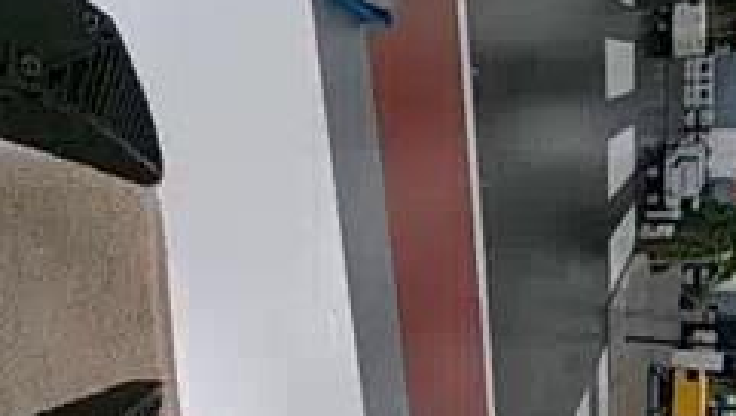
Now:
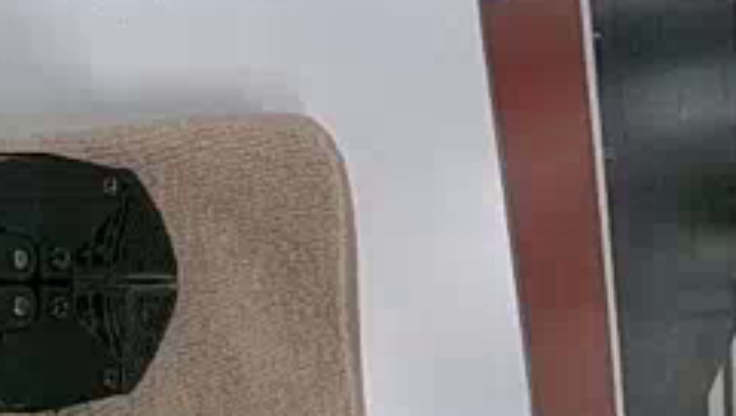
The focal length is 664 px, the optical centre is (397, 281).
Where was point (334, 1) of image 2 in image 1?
[168, 50]
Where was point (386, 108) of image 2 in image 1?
[218, 144]
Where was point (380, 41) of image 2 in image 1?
[213, 85]
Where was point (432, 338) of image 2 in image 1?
[261, 349]
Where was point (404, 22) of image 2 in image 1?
[238, 70]
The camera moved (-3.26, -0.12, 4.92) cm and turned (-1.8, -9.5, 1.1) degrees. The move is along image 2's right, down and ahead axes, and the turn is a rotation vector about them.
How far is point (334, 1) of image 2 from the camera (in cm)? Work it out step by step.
Same point in image 1: (168, 50)
Lens distortion: small
With the camera's turn undone = (168, 50) rotated by (1.8, 9.5, -1.1) degrees = (279, 40)
Parallax in x = 279 - 334 = -55 px
Pixels from centre = 279 - 397 = -118 px
Depth = (focal length * move right - pixels from centre * move ahead) / parallax = (664 * (-3.26) - (-118) * 4.92) / (-55) = (-2164.64 - (-580.56)) / (-55) = -1584.08 / (-55) = 28.8 cm
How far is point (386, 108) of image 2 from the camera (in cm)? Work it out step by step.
Same point in image 1: (218, 144)
Lens distortion: small
With the camera's turn undone = (218, 144) rotated by (1.8, 9.5, -1.1) degrees = (329, 129)
Parallax in x = 329 - 386 = -57 px
Pixels from centre = 329 - 397 = -68 px
Depth = (focal length * move right - pixels from centre * move ahead) / parallax = (664 * (-3.26) - (-68) * 4.92) / (-57) = (-2164.64 - (-334.56)) / (-57) = -1830.08 / (-57) = 32.1 cm
